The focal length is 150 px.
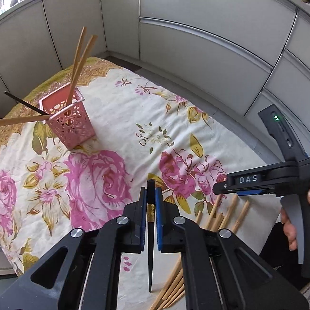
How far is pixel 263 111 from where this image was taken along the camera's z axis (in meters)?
0.14

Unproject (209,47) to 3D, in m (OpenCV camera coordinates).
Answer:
(0.245, -0.482, 0.496)

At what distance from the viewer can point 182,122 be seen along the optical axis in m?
0.31

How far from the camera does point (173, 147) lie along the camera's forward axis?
0.906ft

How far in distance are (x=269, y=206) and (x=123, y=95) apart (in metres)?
0.42

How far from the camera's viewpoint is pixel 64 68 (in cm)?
77.7

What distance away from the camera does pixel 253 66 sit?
41.8 cm

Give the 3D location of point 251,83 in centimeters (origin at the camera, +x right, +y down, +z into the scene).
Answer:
(41.9, -31.2, 48.2)

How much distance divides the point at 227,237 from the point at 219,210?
18.7 centimetres

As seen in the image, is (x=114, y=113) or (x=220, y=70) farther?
(x=220, y=70)

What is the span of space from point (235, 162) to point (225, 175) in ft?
0.13

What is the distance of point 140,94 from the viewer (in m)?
0.35

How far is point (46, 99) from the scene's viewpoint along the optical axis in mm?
205

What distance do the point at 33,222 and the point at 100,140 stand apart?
224 mm

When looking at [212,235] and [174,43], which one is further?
[174,43]

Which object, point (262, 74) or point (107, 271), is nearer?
point (107, 271)

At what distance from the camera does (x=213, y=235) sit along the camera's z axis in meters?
0.07
